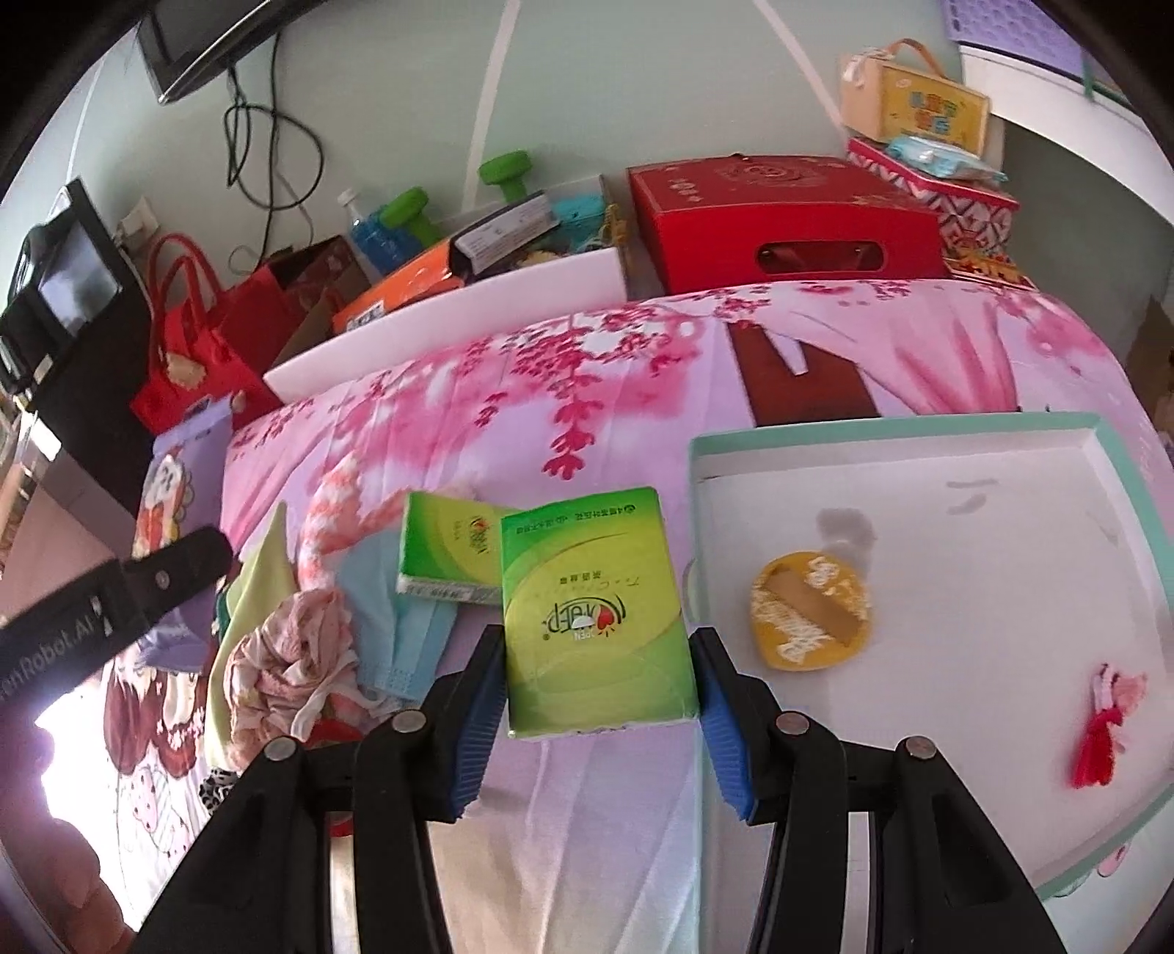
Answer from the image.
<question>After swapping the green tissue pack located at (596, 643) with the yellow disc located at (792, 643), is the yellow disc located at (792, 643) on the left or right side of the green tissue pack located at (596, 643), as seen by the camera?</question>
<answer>Left</answer>
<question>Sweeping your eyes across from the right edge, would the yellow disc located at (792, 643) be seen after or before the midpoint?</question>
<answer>Before</answer>
